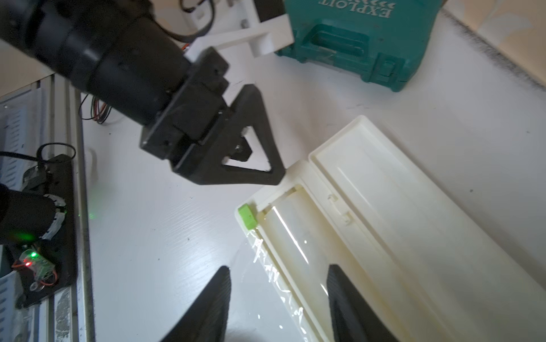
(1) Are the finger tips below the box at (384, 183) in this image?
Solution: yes
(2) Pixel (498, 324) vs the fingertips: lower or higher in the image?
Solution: lower
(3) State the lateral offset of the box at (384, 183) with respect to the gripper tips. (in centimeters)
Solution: right: 11.8
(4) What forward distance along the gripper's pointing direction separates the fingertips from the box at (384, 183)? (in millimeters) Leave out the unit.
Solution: 119
